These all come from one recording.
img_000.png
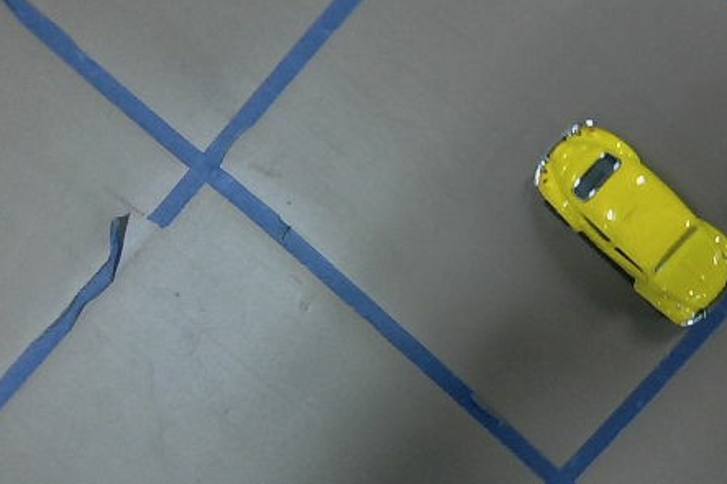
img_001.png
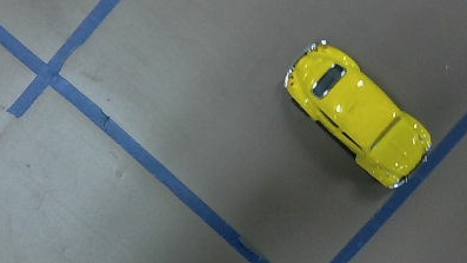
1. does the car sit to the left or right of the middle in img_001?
right
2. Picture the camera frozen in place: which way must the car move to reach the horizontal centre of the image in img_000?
left
